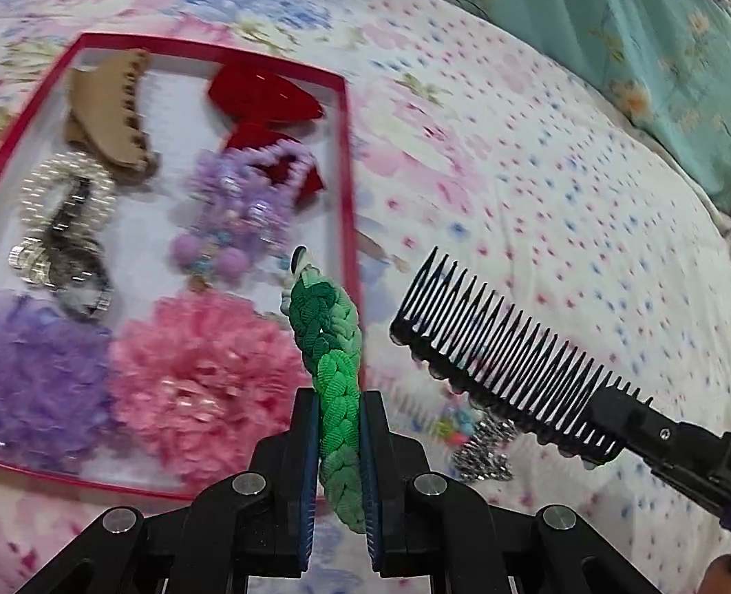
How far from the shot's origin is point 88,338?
149 mm

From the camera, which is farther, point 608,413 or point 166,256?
point 166,256

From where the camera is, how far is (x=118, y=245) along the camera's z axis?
196 mm

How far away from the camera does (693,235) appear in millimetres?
540

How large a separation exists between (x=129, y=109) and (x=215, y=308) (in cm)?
14.7

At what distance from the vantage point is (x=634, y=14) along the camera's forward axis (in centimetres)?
43.8

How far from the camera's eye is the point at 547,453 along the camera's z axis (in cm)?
25.7

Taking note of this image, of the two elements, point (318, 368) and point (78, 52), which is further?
point (78, 52)

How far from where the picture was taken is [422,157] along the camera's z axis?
33.0 cm

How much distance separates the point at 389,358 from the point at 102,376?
0.15m

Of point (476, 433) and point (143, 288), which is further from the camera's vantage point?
point (476, 433)

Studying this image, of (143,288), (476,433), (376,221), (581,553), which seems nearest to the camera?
(581,553)

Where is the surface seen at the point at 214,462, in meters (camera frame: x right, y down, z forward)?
(-0.057, 0.064, 0.146)

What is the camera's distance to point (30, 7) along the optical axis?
0.762ft

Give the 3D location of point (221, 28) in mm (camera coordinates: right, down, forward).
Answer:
(-121, -234, 301)

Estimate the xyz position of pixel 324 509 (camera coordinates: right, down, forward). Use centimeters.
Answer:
(-1.8, 10.2, 18.5)

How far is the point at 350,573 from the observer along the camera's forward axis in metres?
0.17

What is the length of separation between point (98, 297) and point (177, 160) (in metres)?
0.10

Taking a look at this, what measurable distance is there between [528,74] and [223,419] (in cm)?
55.0

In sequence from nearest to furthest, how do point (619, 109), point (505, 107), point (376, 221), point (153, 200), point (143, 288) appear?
point (143, 288), point (153, 200), point (376, 221), point (505, 107), point (619, 109)

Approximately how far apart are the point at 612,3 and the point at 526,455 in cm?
58.5

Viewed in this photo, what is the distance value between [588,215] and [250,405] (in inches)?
15.60

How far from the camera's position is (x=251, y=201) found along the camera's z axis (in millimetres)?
214
